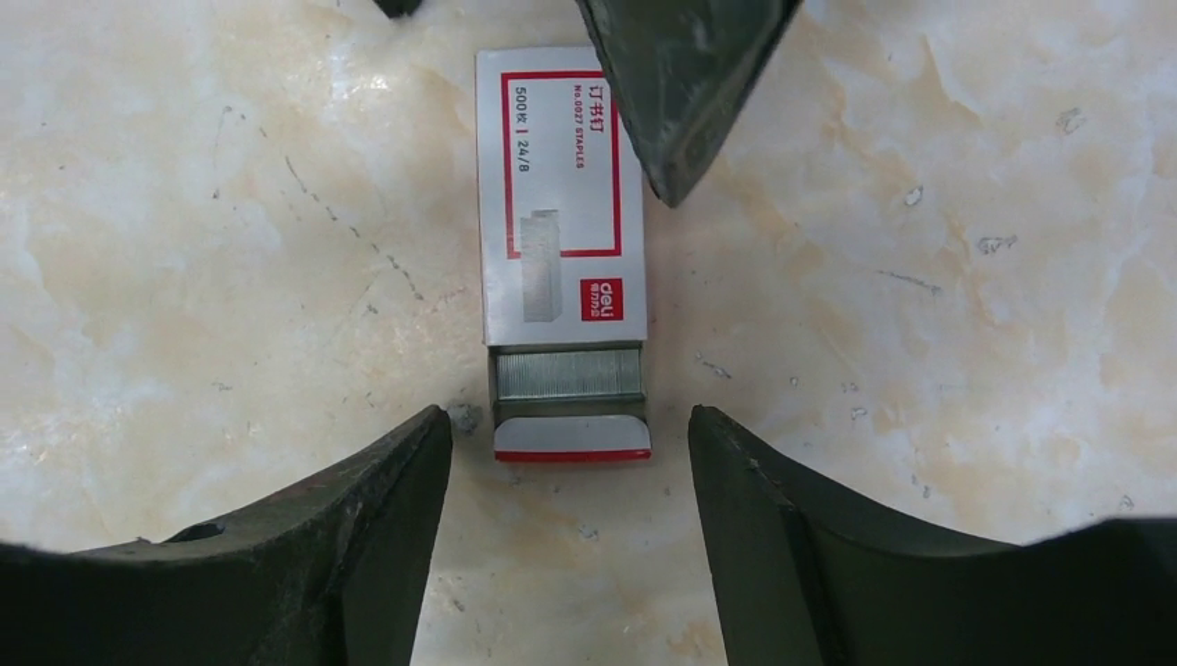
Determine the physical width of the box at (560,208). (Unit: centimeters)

I'd put it at 3.8 centimeters.

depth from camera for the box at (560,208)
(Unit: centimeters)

Roughly 14.1 centimeters from the viewpoint.

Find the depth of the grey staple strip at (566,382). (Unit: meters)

It's about 0.150 meters away.

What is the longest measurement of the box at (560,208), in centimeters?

I'd guess 9.7 centimeters.

